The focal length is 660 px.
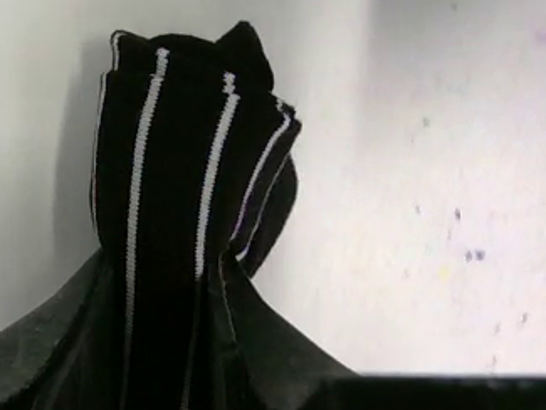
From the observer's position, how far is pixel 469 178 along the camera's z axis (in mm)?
189

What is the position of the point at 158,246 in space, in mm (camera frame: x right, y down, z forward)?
(-23, 8, 132)

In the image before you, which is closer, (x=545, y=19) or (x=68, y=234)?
(x=68, y=234)

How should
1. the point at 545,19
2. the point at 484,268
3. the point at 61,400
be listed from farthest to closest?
the point at 484,268 → the point at 545,19 → the point at 61,400

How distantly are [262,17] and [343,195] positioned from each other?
5.2 cm

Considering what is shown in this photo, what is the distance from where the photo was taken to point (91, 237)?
15.5 centimetres

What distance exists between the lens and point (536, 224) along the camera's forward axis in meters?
0.205

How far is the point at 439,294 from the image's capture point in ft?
0.661

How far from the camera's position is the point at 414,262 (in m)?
0.194

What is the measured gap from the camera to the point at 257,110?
0.132m

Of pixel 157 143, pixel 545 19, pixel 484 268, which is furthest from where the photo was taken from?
pixel 484 268

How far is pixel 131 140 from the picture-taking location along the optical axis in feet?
0.418

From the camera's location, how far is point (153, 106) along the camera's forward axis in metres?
0.126

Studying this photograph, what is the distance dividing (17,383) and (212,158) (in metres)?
0.067

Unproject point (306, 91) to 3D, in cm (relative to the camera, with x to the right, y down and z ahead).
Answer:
(0.8, -2.7, 16.1)

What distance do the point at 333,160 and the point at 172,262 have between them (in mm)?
57

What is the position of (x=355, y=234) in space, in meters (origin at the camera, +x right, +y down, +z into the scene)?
(0.022, 0.008, 0.182)

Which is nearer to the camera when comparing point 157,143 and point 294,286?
point 157,143

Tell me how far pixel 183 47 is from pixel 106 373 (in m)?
0.069

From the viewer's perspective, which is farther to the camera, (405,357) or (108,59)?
(405,357)

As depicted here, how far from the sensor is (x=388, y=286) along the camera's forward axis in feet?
0.635

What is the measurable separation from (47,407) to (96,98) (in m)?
0.084

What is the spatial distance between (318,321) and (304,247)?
0.025 m
